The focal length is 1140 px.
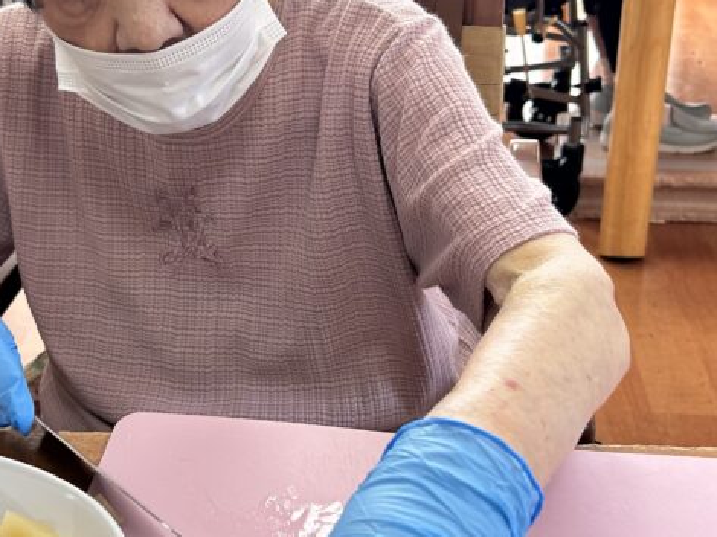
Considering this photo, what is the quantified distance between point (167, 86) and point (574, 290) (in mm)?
366

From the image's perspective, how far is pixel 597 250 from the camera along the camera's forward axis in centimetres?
266

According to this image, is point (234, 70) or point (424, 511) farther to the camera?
point (234, 70)

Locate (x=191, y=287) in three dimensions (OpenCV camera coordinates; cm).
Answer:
(-15, 2, 103)

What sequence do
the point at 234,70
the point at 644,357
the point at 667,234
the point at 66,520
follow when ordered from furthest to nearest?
the point at 667,234, the point at 644,357, the point at 234,70, the point at 66,520

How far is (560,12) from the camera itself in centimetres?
306

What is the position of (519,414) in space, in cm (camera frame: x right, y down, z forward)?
(10, 9, 72)

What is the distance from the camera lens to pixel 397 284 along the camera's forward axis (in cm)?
104

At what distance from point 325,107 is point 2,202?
35 cm

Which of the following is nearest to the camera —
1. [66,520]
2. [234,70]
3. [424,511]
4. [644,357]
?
[424,511]

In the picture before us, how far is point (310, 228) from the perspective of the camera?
40.2 inches

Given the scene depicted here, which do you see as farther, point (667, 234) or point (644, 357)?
point (667, 234)

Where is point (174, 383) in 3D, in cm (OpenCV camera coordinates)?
(-17, 11, 104)

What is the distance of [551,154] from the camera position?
2.92 meters

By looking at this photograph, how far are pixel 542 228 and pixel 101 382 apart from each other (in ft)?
1.46

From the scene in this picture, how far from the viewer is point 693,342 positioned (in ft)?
7.69

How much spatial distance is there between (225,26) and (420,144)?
188 mm

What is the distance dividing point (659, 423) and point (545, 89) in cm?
108

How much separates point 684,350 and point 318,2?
1525 mm

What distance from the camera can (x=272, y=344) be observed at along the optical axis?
1.03 meters

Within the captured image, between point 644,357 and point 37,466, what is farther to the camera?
point 644,357

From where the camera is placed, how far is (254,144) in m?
1.01

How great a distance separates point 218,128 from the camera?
1.01m
